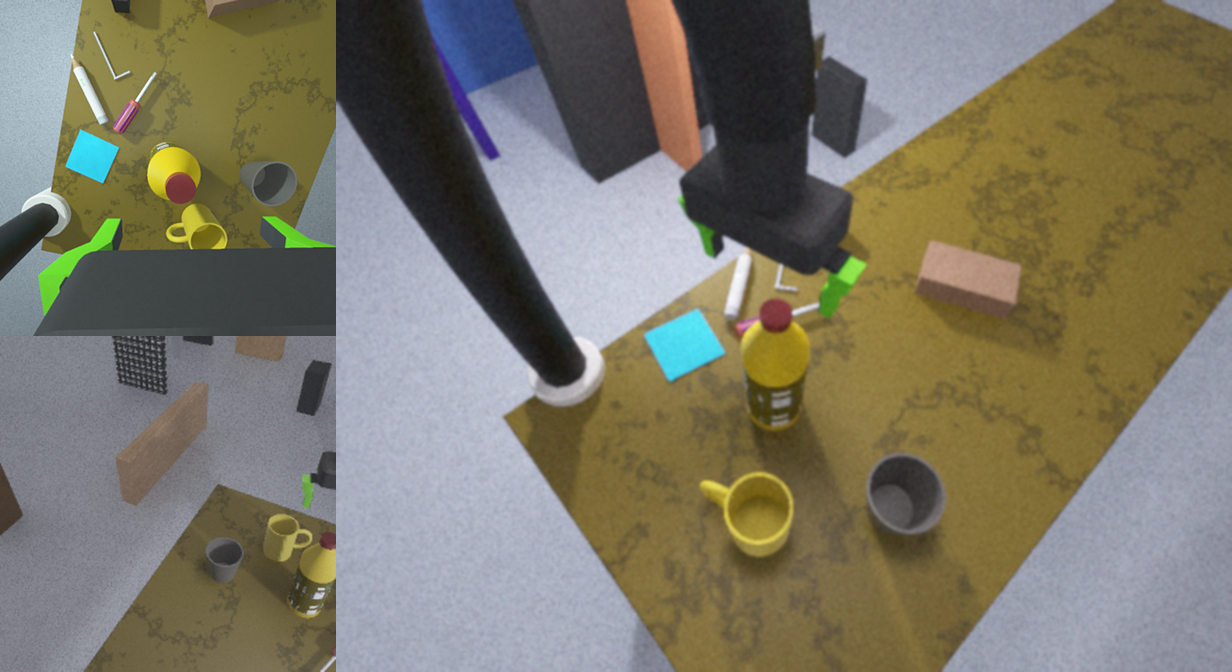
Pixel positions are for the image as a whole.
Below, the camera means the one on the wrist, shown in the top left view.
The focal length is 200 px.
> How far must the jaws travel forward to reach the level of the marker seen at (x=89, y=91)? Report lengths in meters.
0.251 meters
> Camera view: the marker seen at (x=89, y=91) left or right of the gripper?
Left
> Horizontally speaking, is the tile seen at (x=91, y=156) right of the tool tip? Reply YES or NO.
NO
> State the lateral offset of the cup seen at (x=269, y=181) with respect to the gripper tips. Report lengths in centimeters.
20.0 centimeters right
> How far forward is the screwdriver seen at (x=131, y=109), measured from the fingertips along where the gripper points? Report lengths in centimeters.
24.9 centimeters
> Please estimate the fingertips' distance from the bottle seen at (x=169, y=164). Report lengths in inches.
3.9 inches
